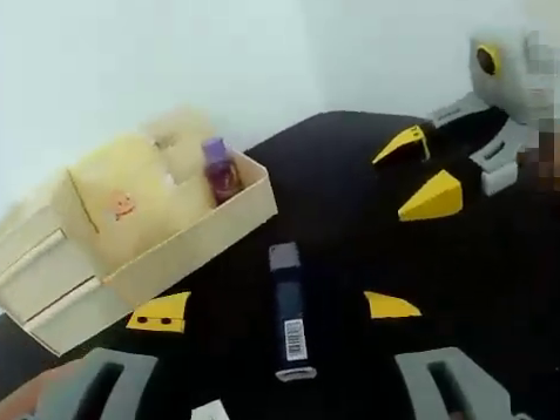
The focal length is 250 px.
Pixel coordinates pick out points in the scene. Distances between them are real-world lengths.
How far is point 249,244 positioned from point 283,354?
0.498 ft

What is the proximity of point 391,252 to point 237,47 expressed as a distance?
0.452 meters

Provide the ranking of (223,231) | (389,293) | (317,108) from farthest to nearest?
(317,108)
(223,231)
(389,293)

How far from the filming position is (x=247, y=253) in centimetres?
26.4

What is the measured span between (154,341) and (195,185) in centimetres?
24.6

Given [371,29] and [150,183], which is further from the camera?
[371,29]

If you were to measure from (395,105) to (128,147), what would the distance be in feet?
1.750

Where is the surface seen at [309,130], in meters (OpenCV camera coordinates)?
(0.066, -0.174, 0.527)

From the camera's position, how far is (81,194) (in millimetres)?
247

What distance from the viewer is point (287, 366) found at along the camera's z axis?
131 mm

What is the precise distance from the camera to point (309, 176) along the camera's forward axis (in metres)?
0.367

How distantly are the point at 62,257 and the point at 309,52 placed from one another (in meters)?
0.646

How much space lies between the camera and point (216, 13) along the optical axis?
0.351 meters

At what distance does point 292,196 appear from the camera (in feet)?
1.095

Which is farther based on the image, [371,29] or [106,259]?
[371,29]

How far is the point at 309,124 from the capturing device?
0.561 m

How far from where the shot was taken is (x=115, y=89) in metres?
0.294

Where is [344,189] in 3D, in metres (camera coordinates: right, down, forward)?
(0.085, -0.026, 0.319)

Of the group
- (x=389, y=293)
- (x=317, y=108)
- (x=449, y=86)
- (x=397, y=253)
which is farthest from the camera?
(x=317, y=108)

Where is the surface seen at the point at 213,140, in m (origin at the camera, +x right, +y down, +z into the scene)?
(-0.074, -0.077, 0.261)

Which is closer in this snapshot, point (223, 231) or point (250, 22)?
point (223, 231)

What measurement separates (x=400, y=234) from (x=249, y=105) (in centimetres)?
39.5

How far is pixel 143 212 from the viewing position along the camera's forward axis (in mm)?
268
